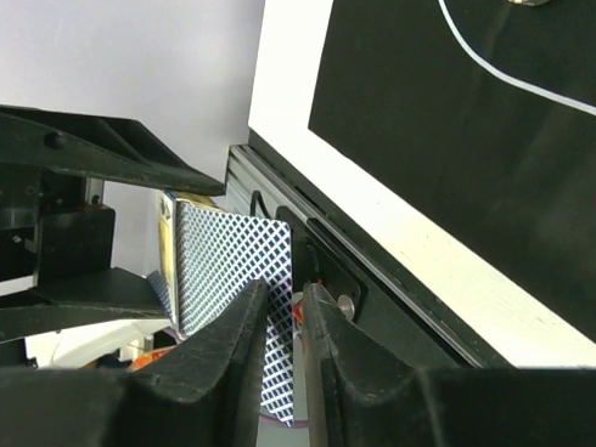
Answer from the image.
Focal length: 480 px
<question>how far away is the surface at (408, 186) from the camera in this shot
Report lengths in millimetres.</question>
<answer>about 443 mm</answer>
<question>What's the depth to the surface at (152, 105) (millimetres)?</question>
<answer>about 694 mm</answer>
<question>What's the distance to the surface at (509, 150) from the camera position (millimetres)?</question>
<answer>about 348 mm</answer>
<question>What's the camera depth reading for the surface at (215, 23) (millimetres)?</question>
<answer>about 678 mm</answer>
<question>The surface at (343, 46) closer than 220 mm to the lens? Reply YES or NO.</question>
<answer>NO</answer>
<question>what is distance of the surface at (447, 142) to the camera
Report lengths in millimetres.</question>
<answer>about 398 mm</answer>
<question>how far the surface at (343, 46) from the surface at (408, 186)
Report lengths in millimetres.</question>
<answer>about 175 mm</answer>
